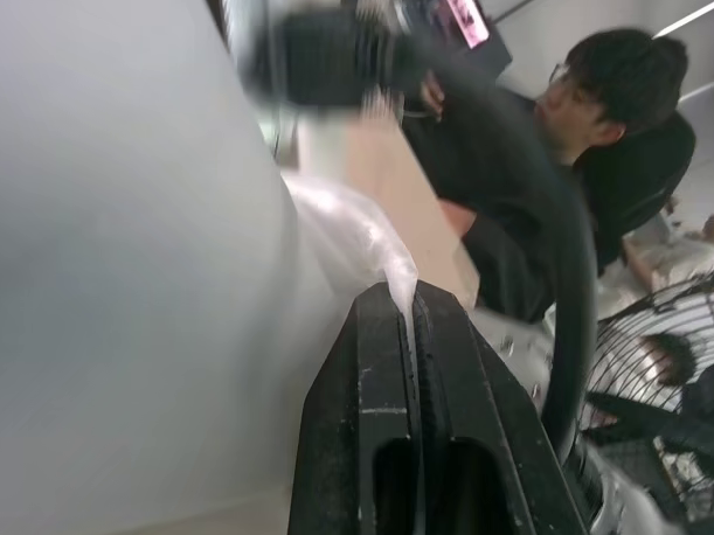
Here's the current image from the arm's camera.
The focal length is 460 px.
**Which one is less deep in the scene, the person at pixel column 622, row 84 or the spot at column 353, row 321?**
the spot at column 353, row 321

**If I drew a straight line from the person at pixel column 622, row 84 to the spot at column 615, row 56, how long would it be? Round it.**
6 cm

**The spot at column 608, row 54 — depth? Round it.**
87 cm

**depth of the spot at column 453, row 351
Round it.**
7 cm

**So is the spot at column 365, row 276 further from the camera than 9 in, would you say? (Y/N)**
N

